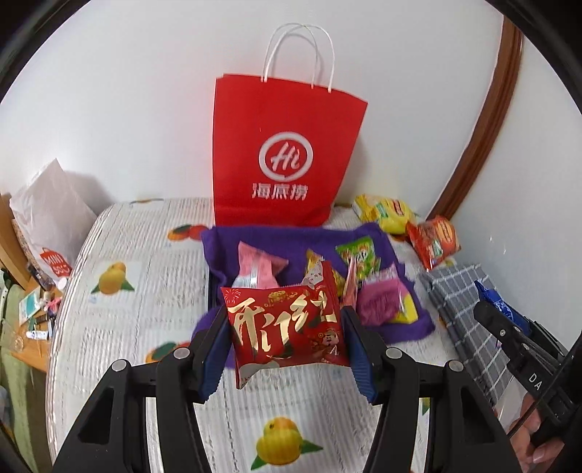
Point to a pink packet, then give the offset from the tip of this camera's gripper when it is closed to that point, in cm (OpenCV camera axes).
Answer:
[255, 269], offset (-4.3, -1.2, 16.7)

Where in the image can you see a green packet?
(358, 255)

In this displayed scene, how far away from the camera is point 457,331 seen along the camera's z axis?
31.0 cm

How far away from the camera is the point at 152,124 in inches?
12.62

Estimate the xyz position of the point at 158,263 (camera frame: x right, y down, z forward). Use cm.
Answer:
(-21.3, 1.9, 32.7)

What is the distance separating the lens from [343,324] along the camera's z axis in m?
0.101

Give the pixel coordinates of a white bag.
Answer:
[47, 215]

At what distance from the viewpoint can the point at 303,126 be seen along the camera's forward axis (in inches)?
11.32

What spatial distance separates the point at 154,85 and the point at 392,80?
0.468 m

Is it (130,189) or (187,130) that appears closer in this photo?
(187,130)

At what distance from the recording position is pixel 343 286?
322 mm

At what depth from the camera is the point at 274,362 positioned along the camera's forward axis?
0.308 feet

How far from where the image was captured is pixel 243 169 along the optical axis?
327 mm

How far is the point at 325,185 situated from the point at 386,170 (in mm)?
249

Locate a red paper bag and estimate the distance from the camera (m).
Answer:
(287,153), 0.318 m

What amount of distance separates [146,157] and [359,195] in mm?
520

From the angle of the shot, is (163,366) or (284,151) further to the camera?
(284,151)

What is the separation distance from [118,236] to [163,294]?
182 mm

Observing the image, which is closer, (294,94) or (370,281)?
(294,94)

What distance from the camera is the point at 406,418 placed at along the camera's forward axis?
1.66 inches

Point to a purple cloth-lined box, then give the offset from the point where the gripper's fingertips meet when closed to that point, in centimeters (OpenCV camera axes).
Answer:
(226, 251), offset (-10.0, -3.6, 22.6)

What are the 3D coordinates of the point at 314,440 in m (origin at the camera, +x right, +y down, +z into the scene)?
(0.031, 0.221, 0.193)
